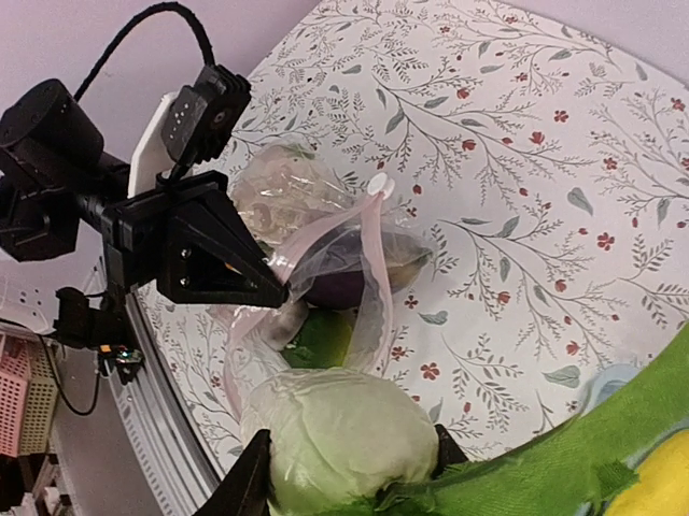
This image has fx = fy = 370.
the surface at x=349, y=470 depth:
63 mm
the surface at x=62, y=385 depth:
643 mm
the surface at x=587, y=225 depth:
284 mm
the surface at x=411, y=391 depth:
319 mm
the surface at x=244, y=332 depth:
219 mm
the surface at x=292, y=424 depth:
75 mm
